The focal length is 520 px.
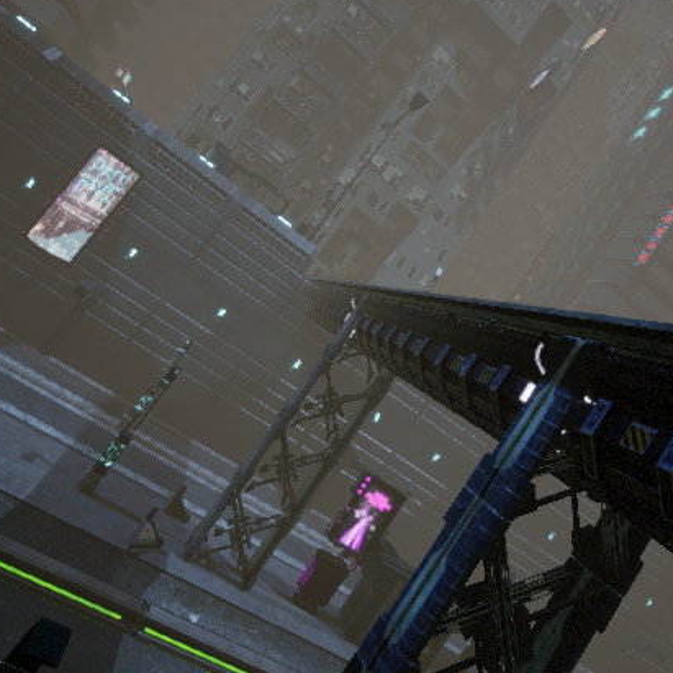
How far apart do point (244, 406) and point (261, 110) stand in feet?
91.2

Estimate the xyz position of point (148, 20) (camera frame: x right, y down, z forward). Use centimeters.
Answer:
(-2414, -4132, 6917)

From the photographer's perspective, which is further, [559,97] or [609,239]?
[609,239]

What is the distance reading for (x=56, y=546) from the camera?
18.3m

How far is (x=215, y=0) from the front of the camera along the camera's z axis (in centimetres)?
7297

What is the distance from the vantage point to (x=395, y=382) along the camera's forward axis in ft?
117

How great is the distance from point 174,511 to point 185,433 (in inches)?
436

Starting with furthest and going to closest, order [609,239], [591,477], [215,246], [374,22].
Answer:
[609,239], [374,22], [215,246], [591,477]

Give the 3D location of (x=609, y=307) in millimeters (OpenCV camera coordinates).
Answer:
(28702, -3123, 51754)

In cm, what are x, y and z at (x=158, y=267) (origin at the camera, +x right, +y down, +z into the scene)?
(-1030, -416, 3212)

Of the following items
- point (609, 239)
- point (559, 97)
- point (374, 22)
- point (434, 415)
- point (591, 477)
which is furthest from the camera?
point (609, 239)

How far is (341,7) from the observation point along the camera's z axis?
149 ft

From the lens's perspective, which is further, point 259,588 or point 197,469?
point 197,469

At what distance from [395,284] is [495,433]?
130 feet

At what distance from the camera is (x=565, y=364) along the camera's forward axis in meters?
8.11

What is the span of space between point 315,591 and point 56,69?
98.7 ft

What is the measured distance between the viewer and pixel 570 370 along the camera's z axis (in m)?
7.87

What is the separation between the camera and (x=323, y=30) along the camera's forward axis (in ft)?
144

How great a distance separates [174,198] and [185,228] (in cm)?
179

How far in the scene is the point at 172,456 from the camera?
2918cm

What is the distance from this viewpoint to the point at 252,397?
1341 inches

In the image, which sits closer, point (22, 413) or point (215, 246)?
point (22, 413)

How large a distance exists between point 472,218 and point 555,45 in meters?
18.4
